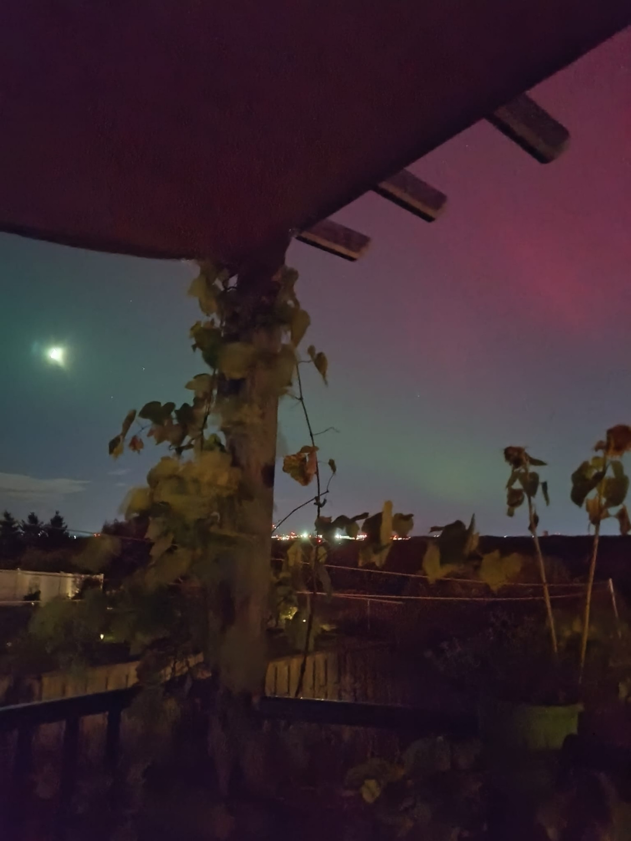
1. Would you say the wooden beam at 531,128 sits under 4 m away from the camera? True or false?
true
2. Between the spot at 14,112 and the climbing vine at 224,491, what's the distance?
about 1.22 m
3. Along the optical axis, what's the offset from the spot at 14,112 to the spot at 49,639?
about 0.42 m
